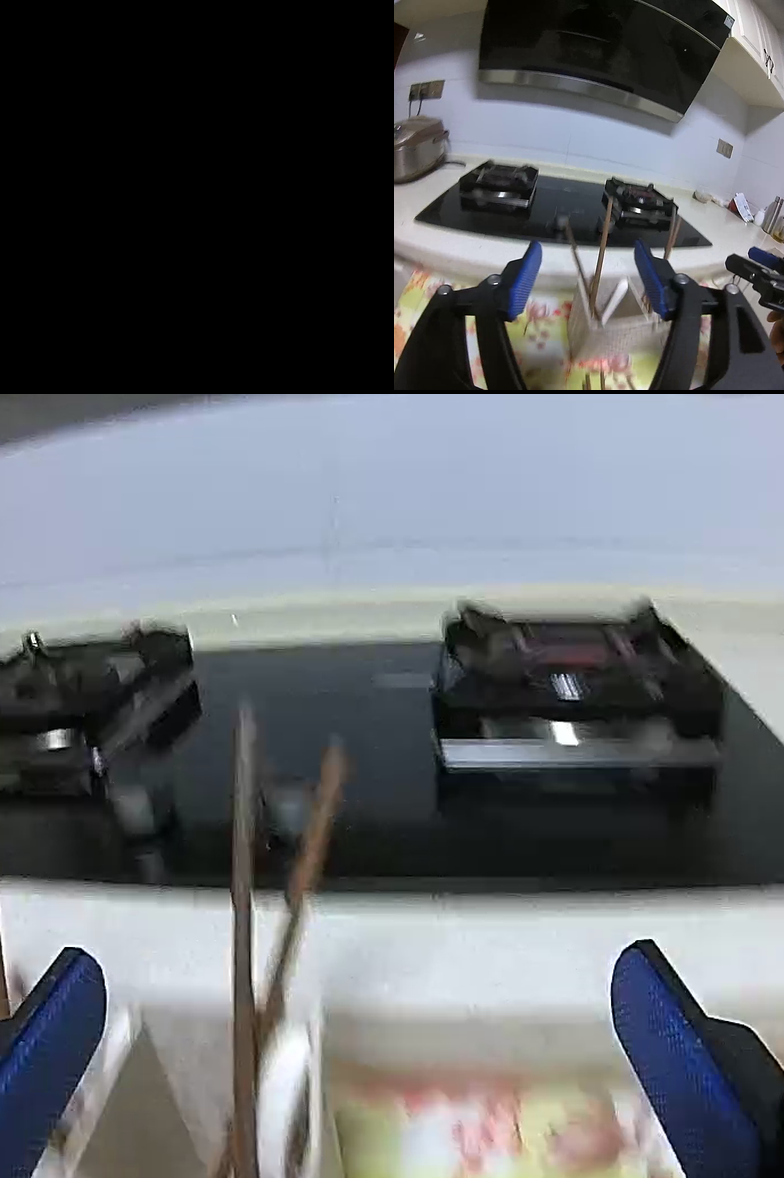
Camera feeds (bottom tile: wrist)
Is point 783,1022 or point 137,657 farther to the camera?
point 137,657

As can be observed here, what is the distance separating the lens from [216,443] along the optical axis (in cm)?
74.2

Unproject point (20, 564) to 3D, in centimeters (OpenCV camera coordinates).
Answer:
(-51.0, -30.5, 83.2)

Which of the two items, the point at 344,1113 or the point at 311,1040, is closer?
the point at 311,1040

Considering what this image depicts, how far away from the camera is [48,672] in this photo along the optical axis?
56.7 centimetres

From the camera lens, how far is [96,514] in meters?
0.79

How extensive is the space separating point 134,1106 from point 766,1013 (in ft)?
0.89

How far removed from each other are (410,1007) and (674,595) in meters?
0.67

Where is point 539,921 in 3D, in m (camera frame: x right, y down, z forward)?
(0.073, 0.067, 0.338)

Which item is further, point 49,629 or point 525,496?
point 49,629

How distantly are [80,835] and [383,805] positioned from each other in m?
0.20

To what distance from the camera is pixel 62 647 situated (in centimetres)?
63.6

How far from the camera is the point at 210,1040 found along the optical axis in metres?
0.24

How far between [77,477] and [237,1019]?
80.5 centimetres

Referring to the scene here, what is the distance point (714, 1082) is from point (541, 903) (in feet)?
0.90

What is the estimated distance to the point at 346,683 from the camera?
0.64 meters

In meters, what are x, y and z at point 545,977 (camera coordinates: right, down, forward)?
(0.070, 0.086, 0.303)

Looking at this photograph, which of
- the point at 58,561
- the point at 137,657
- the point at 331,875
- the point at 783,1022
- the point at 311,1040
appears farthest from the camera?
the point at 58,561

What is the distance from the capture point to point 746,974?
0.946 ft

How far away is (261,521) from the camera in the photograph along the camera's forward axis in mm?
785

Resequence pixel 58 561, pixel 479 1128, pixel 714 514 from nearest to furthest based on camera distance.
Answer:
pixel 479 1128, pixel 714 514, pixel 58 561

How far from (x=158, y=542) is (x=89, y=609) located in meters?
0.14

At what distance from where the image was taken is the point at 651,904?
0.34 meters
